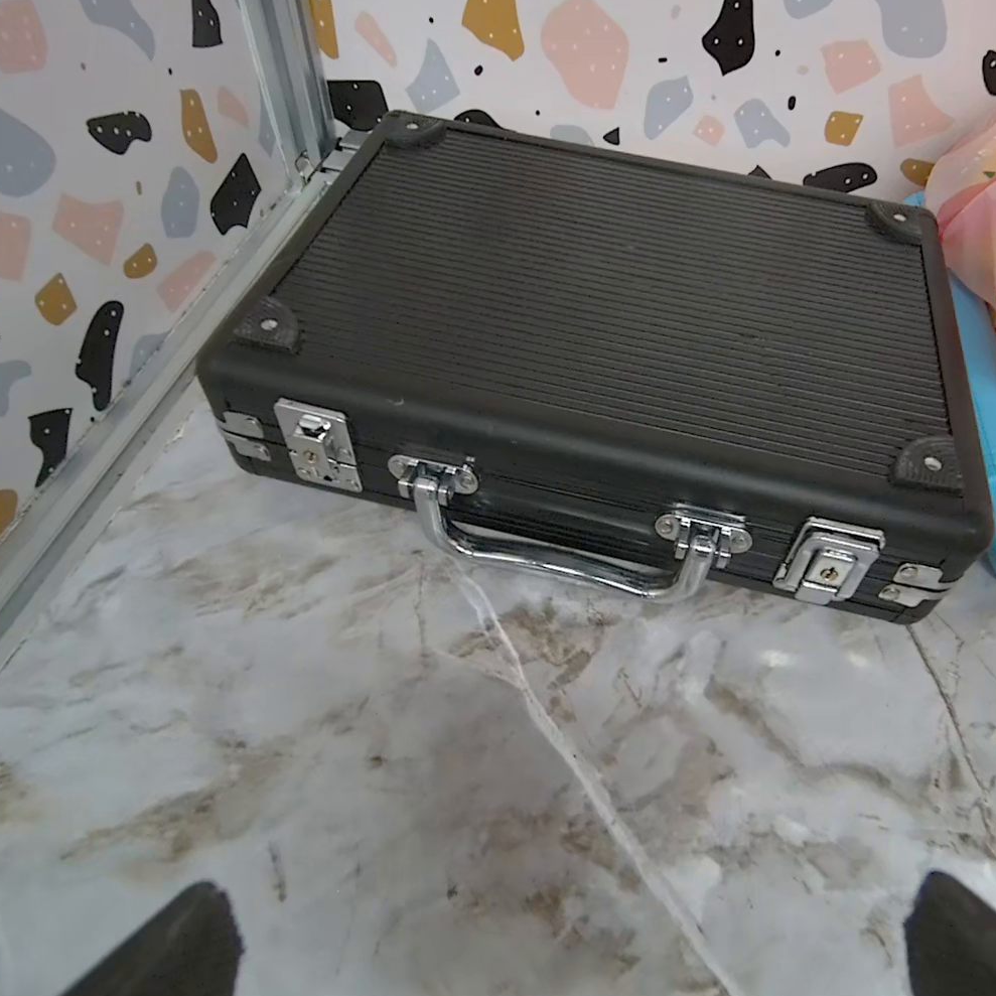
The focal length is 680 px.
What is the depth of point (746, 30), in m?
0.41
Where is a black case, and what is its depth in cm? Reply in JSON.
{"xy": [590, 316], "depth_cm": 27.1}
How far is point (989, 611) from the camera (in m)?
0.28
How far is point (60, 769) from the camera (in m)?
0.22
